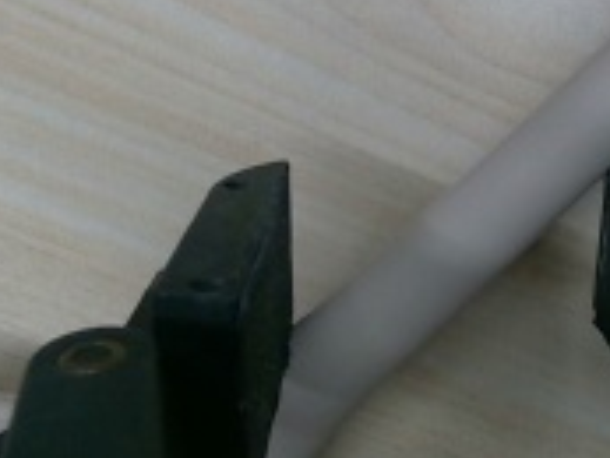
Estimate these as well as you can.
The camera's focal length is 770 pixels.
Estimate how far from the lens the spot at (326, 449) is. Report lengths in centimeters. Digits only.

11.8

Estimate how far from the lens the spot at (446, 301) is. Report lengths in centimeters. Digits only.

11.2

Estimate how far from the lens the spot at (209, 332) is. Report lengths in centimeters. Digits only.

6.9

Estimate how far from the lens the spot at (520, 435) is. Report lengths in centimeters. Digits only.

11.5

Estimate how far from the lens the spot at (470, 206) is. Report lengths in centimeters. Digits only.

10.7

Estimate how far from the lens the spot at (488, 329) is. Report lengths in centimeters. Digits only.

11.6

